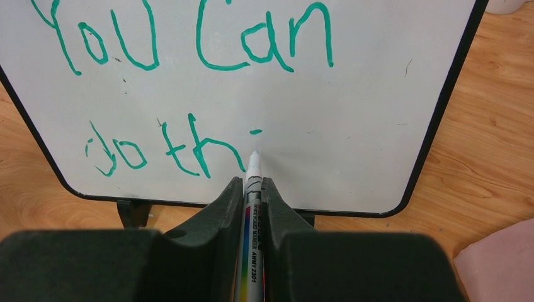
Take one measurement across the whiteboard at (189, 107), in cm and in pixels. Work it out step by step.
True size ≈ 32.3 cm
Endpoints: (18, 107), (444, 107)
Size in the image = 444 - 18 = 426 px
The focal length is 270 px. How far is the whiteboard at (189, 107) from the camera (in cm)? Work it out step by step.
Depth = focal length * true size / size in the image = 270 * 32.3 / 426 = 20.5 cm
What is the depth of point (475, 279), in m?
0.214
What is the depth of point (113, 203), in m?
0.273
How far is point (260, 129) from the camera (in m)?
0.207
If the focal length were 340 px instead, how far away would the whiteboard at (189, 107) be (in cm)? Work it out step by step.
Depth = focal length * true size / size in the image = 340 * 32.3 / 426 = 25.8 cm
